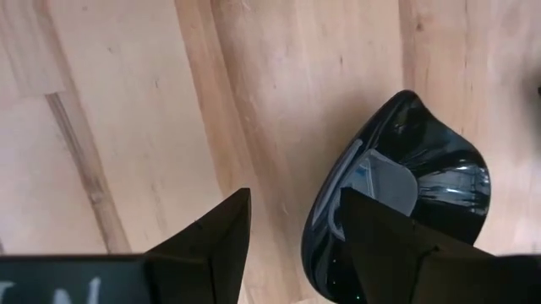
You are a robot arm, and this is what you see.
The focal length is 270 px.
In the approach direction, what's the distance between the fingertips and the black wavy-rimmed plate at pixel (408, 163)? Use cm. 1.1 cm
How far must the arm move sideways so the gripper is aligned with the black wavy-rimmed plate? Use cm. right: 4.7 cm
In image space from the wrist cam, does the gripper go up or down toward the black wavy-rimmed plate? up
